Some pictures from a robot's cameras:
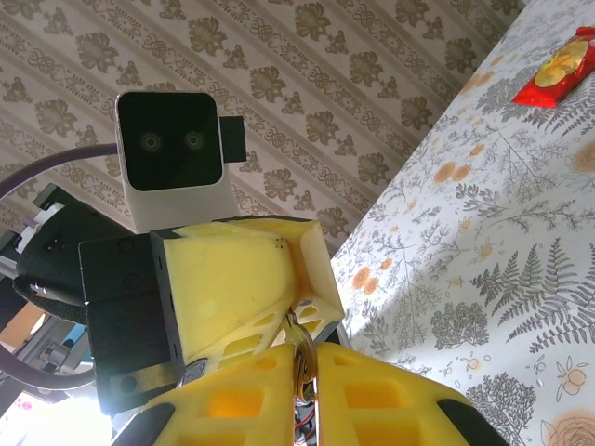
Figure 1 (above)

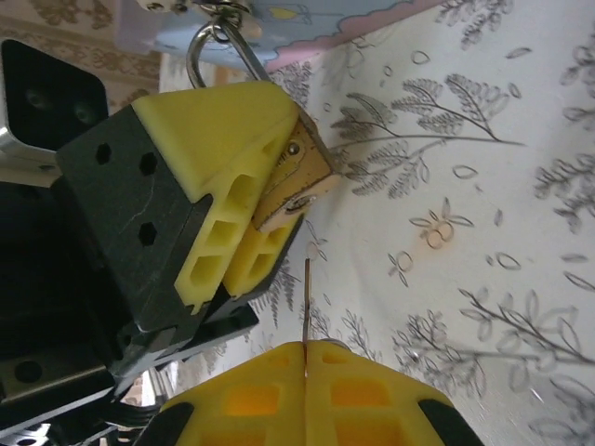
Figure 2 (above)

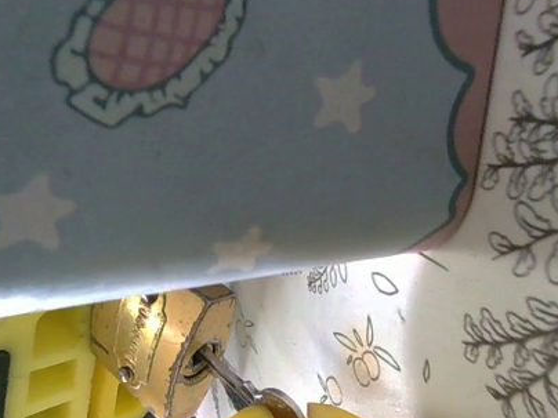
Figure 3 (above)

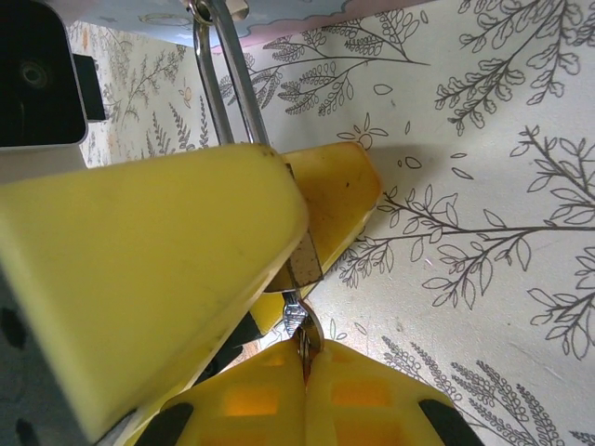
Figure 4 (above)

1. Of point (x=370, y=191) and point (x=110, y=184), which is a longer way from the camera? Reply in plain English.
Looking at point (x=370, y=191) and point (x=110, y=184), the one further back is point (x=370, y=191).
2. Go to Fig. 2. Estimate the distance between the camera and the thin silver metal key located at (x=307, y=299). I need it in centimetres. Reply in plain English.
The camera is separated from the thin silver metal key located at (x=307, y=299) by 14.8 cm.
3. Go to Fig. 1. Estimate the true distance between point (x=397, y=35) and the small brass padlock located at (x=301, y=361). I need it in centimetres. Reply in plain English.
Taking depth into account, point (x=397, y=35) and the small brass padlock located at (x=301, y=361) are 75.6 cm apart.
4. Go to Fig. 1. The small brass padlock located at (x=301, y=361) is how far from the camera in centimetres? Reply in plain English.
The estimated depth of the small brass padlock located at (x=301, y=361) from the camera is 8.8 cm.
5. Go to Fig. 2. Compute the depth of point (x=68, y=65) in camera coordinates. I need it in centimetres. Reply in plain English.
Relative to the camera, point (x=68, y=65) sits at a depth of 14.5 cm.
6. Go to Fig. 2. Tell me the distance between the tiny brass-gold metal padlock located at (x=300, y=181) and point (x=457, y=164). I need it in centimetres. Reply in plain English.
The distance separating the tiny brass-gold metal padlock located at (x=300, y=181) and point (x=457, y=164) is roughly 4.1 cm.
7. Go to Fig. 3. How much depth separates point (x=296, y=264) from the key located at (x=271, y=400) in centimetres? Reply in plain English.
The key located at (x=271, y=400) is farther from the camera than point (x=296, y=264) by 2.9 cm.
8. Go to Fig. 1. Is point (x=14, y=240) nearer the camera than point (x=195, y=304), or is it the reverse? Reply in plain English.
Between point (x=195, y=304) and point (x=14, y=240), the nearer to the camera turns out to be point (x=195, y=304).
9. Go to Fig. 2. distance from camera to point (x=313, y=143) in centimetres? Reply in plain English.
The z-distance from the camera to point (x=313, y=143) is 9.9 cm.
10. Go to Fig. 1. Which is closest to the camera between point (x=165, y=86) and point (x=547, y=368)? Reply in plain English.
The nearer to the camera, of point (x=165, y=86) and point (x=547, y=368), is point (x=547, y=368).
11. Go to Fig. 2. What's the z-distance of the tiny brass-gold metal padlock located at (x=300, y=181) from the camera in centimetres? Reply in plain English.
Seen from the camera, the tiny brass-gold metal padlock located at (x=300, y=181) lies at a depth of 9.9 cm.
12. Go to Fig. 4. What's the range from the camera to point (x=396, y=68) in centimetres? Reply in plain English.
The image puts point (x=396, y=68) at a depth of 10.0 cm.
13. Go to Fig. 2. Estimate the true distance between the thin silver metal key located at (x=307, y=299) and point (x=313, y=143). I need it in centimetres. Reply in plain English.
The distance of the thin silver metal key located at (x=307, y=299) from point (x=313, y=143) is about 7.2 cm.
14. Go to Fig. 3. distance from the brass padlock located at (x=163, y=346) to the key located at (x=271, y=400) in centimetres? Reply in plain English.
Taking depth into account, the brass padlock located at (x=163, y=346) and the key located at (x=271, y=400) are 2.3 cm apart.
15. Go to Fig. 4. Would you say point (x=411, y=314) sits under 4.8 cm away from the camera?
no
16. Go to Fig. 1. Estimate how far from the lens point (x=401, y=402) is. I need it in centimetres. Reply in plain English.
Relative to the camera, point (x=401, y=402) sits at a depth of 6.8 cm.
